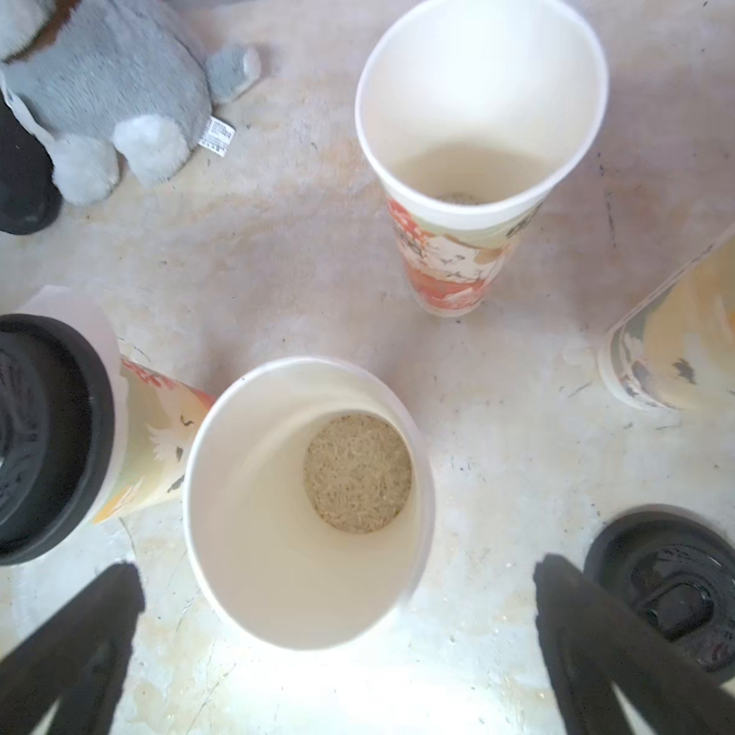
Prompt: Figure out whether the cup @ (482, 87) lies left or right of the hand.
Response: Right.

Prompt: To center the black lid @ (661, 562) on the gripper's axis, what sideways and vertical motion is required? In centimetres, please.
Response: Go 19.1 cm to the right and 11.8 cm down.

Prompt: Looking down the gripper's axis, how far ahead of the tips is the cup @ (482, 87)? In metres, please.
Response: 0.161 m more.

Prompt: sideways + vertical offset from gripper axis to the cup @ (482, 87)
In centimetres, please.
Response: The alignment correction needed for the cup @ (482, 87) in the end effector's frame is 6.7 cm to the right and 10.8 cm up.

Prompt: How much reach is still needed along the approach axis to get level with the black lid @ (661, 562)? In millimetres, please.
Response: Something like 105 mm.

